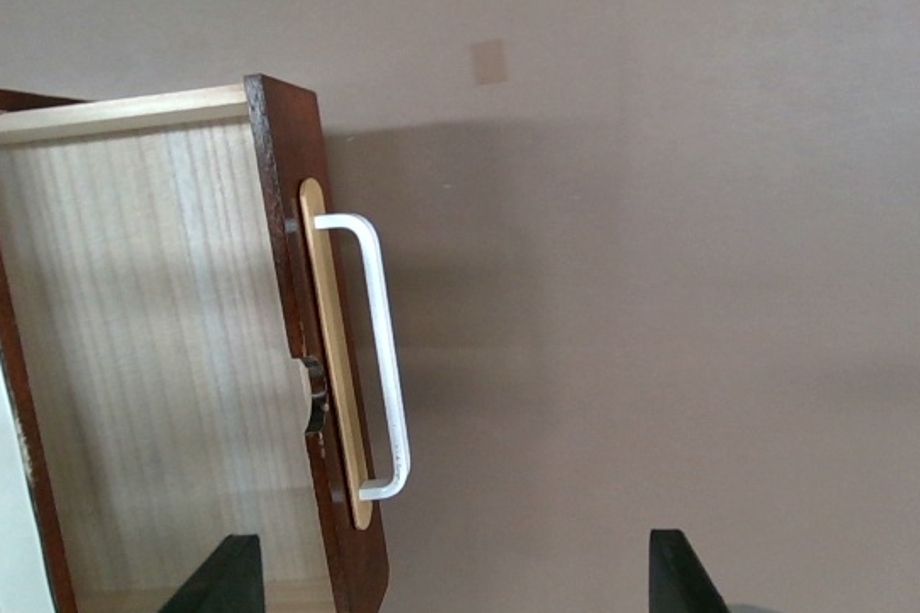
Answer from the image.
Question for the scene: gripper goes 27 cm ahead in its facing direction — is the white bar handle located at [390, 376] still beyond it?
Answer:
no
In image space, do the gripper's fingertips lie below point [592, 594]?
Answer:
No.
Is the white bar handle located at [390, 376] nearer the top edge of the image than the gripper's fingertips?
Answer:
Yes.
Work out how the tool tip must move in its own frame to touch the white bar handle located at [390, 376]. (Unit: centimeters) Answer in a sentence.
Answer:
Move 4.7 cm to the left, 2.3 cm down and 19.8 cm forward.
